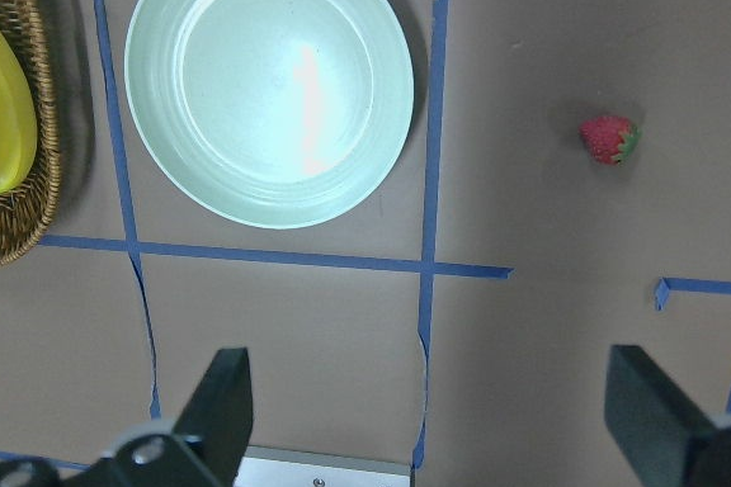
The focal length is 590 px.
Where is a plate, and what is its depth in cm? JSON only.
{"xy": [268, 65], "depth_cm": 40.3}
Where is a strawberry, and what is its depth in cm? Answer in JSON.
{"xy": [609, 136], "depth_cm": 36.9}
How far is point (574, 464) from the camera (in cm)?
49.0
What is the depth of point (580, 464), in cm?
48.9
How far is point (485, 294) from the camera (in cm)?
44.7
